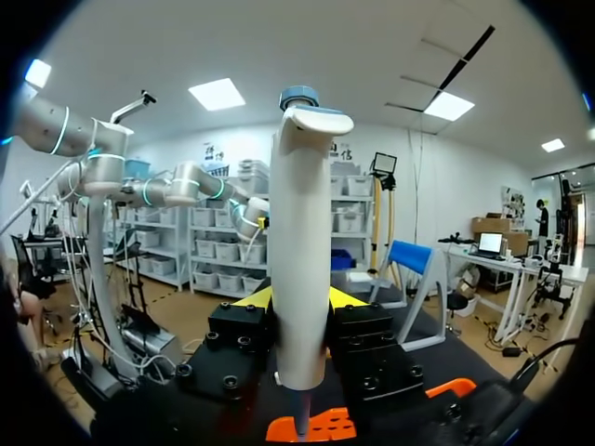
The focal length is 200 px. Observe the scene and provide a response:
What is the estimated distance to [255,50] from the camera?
1323 millimetres

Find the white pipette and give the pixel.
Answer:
[302,252]

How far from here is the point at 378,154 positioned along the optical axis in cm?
187.7

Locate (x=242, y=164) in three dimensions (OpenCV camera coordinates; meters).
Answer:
(-0.738, -0.648, 2.313)

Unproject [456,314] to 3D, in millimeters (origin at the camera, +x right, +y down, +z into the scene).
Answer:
(1837, 1162, 1565)

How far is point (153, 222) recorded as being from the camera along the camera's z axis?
2.457 meters

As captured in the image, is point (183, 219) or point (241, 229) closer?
point (241, 229)

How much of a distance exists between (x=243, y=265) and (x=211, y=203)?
118.7 cm

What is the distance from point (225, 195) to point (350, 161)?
218.4 centimetres

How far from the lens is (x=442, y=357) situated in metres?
0.288

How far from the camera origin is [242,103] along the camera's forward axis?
2.243 m

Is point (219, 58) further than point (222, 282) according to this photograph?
No

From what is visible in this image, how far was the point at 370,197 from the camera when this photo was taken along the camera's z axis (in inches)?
84.70

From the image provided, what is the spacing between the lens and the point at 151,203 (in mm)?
696

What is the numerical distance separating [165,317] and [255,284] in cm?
118.9

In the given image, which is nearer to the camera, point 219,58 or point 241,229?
point 241,229

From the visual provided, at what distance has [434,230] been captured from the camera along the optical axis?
2.565 m

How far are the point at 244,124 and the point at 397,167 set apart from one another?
2.523 meters
